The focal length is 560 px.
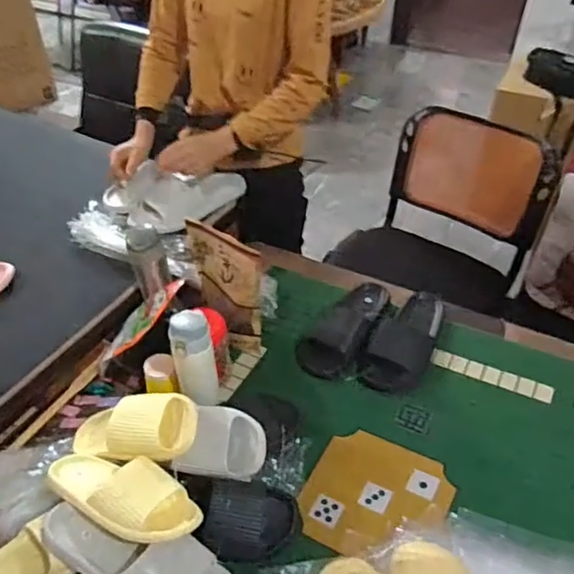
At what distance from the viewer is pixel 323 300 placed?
3.757 feet

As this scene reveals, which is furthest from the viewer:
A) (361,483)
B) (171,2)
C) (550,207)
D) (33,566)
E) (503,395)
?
(550,207)

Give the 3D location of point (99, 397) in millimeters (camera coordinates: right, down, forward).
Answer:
(-336, 200, 972)

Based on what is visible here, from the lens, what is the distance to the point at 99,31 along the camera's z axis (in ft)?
5.473

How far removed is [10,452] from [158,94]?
32.12 inches

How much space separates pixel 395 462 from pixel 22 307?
75.9cm

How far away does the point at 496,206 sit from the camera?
6.792ft

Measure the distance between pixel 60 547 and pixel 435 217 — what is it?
183.6 cm

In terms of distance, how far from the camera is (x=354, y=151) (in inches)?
104.26

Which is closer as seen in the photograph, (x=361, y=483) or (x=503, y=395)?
(x=361, y=483)

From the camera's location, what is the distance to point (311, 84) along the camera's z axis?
113.2cm

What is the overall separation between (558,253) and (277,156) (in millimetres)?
718

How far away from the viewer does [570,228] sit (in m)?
1.369

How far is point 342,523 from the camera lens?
78.7 centimetres

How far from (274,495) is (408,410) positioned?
290 millimetres

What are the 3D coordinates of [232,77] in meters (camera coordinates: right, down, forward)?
(-0.113, -0.410, 1.183)

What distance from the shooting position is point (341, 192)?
2486 millimetres

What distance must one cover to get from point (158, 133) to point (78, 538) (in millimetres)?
859

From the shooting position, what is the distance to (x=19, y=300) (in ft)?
3.543

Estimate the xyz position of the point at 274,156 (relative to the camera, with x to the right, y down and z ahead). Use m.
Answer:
(-0.029, -0.274, 1.258)

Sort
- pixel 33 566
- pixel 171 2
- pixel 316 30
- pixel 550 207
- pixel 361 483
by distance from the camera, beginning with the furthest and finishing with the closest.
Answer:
pixel 550 207, pixel 171 2, pixel 316 30, pixel 361 483, pixel 33 566

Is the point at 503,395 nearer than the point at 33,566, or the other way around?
the point at 33,566
